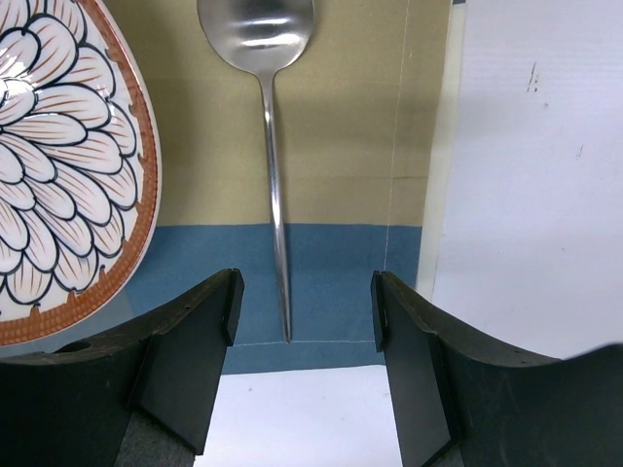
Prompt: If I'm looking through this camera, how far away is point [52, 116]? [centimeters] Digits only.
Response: 17.6

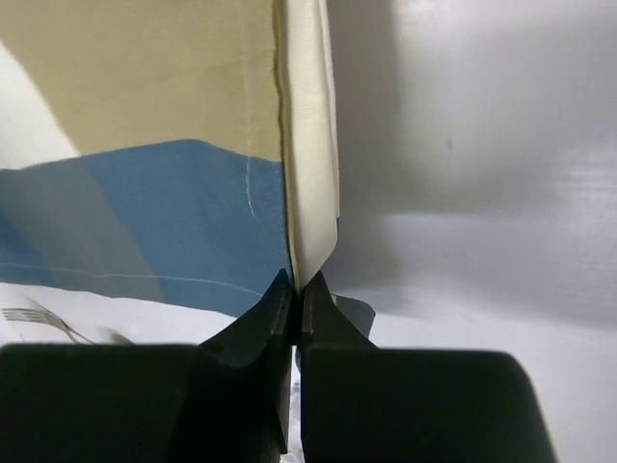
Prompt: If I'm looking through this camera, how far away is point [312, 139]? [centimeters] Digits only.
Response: 11.1

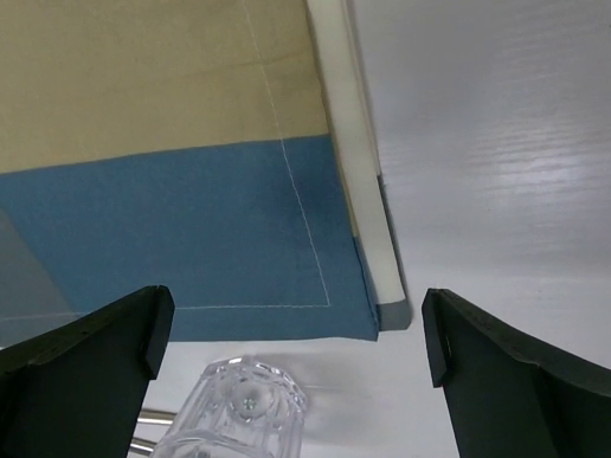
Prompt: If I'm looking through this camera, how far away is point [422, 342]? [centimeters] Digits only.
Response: 22.1

